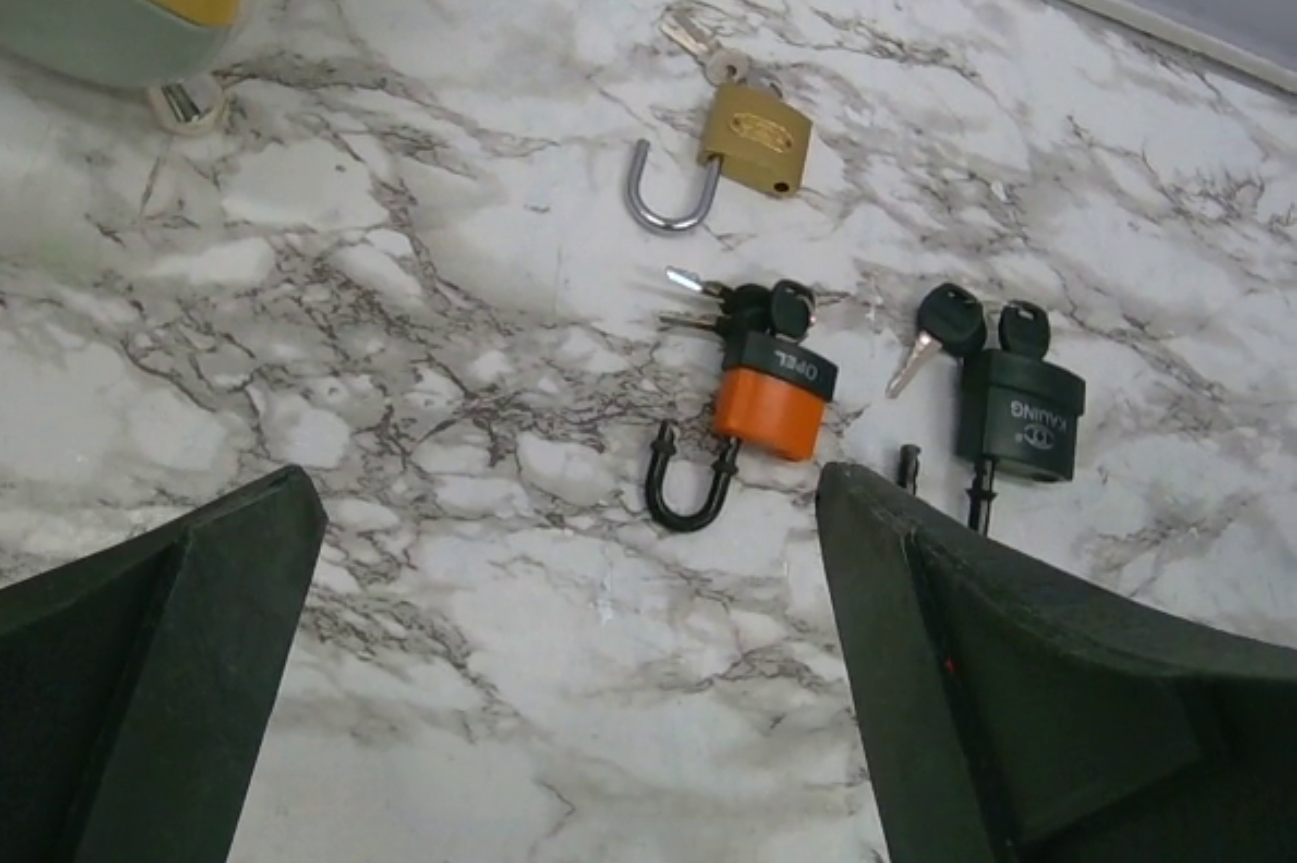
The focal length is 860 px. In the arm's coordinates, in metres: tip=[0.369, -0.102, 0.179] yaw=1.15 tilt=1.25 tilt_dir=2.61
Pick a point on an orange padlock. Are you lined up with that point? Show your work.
Orange padlock: pixel (774, 415)
Spot straight below the gripper: (435, 589)
Error right in the image ≈ 0.123 m
Error up in the image ≈ 0.067 m
Image right, in the arm's axes = (cos(yaw), sin(yaw)) = (cos(1.15), sin(1.15)) = (0.408, 0.913)
Image up, in the arm's axes = (-sin(yaw), cos(yaw)) = (-0.913, 0.408)
Move = error right × image right + error up × image up = 0.123 × (0.408, 0.913) + 0.067 × (-0.913, 0.408) = (-0.011, 0.140) m
New position = tip + move = (0.369, -0.102) + (-0.011, 0.140) = (0.358, 0.038) m
Length of the move = √((-0.011)² + 0.140²) = 0.140 m
Lined up (within 0.02 m)? 0.140 ≥ 0.02, so no
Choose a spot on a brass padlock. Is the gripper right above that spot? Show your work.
Brass padlock: pixel (753, 140)
Spot straight below the gripper: (435, 589)
Error right in the image ≈ 0.124 m
Error up in the image ≈ 0.196 m
Image right, in the arm's axes = (cos(yaw), sin(yaw)) = (cos(1.15), sin(1.15)) = (0.408, 0.913)
Image up, in the arm's axes = (-sin(yaw), cos(yaw)) = (-0.913, 0.408)
Move = error right × image right + error up × image up = 0.124 × (0.408, 0.913) + 0.196 × (-0.913, 0.408) = (-0.128, 0.193) m
New position = tip + move = (0.369, -0.102) + (-0.128, 0.193) = (0.241, 0.091) m
Length of the move = √((-0.128)² + 0.193²) = 0.232 m
Lined up (within 0.02 m)? 0.232 ≥ 0.02, so no
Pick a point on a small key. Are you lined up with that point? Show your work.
Small key: pixel (687, 44)
Spot straight below the gripper: (435, 589)
Error right in the image ≈ 0.101 m
Error up in the image ≈ 0.253 m
Image right, in the arm's axes = (cos(yaw), sin(yaw)) = (cos(1.15), sin(1.15)) = (0.408, 0.913)
Image up, in the arm's axes = (-sin(yaw), cos(yaw)) = (-0.913, 0.408)
Move = error right × image right + error up × image up = 0.101 × (0.408, 0.913) + 0.253 × (-0.913, 0.408) = (-0.190, 0.195) m
New position = tip + move = (0.369, -0.102) + (-0.190, 0.195) = (0.179, 0.093) m
Length of the move = √((-0.190)² + 0.195²) = 0.272 m
Lined up (within 0.02 m)? 0.272 ≥ 0.02, so no
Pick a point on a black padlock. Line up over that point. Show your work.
Black padlock: pixel (1019, 415)
Spot straight below the gripper: (435, 589)
Error right in the image ≈ 0.238 m
Error up in the image ≈ 0.076 m
Image right, in the arm's axes = (cos(yaw), sin(yaw)) = (cos(1.15), sin(1.15)) = (0.408, 0.913)
Image up, in the arm's axes = (-sin(yaw), cos(yaw)) = (-0.913, 0.408)
Move = error right × image right + error up × image up = 0.238 × (0.408, 0.913) + 0.076 × (-0.913, 0.408) = (0.028, 0.248) m
New position = tip + move = (0.369, -0.102) + (0.028, 0.248) = (0.397, 0.146) m
Length of the move = √(0.028² + 0.248²) = 0.250 m
Lined up before the move (within 0.02 m)? 0.250 ≥ 0.02, so no
